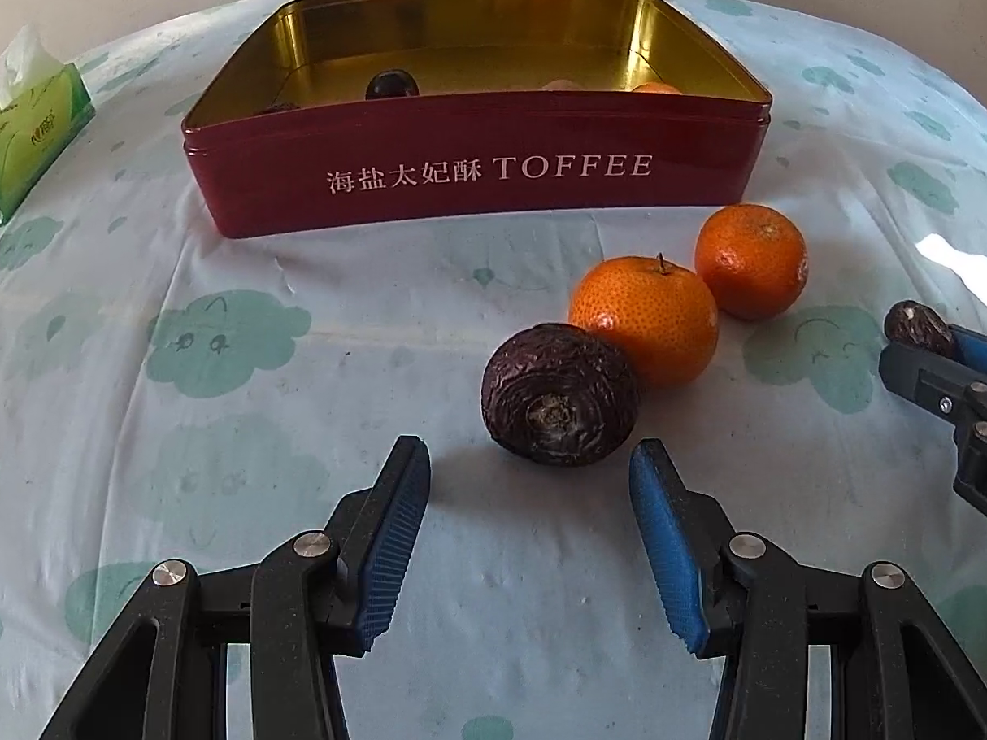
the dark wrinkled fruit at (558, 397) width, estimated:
3.7 cm
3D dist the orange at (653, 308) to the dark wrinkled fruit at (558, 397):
3.4 cm
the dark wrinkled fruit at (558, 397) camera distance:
11.0 cm
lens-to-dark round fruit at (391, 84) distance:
21.9 cm
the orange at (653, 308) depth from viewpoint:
12.3 cm
